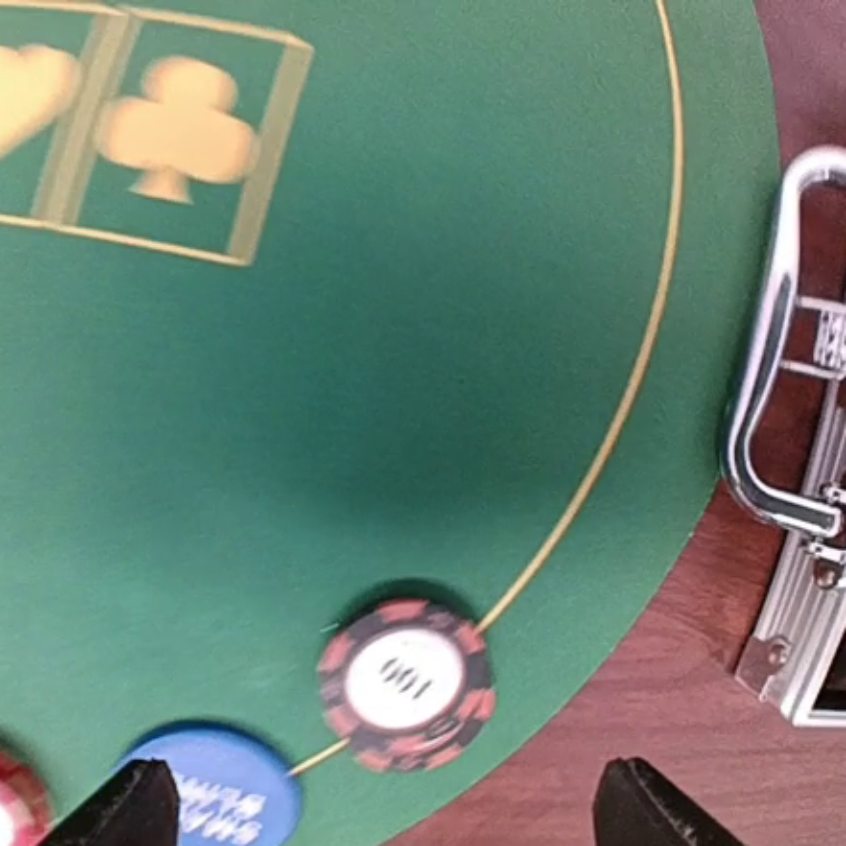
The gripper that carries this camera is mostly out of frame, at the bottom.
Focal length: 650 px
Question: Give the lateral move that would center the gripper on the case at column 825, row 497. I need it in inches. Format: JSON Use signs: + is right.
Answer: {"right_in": 4.6}

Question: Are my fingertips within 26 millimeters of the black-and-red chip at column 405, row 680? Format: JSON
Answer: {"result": false}

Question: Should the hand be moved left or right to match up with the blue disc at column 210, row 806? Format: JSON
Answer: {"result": "left"}

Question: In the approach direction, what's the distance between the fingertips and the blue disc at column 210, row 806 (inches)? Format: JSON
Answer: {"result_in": 1.5}

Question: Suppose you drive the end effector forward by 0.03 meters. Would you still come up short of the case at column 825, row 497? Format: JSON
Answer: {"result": true}

